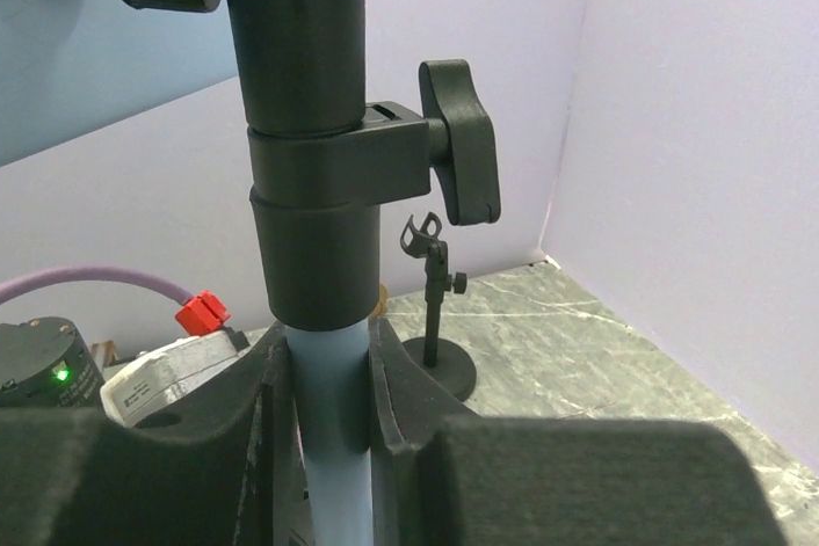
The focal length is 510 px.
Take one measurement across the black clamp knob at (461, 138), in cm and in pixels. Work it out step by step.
Physical size ≈ 3.7 cm
Endpoints: (448, 60), (475, 222)
Size in the image = sqrt((475 - 448)^2 + (222 - 60)^2) = 164 px
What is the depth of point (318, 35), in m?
0.077
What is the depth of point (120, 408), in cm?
21.4
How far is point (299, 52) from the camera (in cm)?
7.8
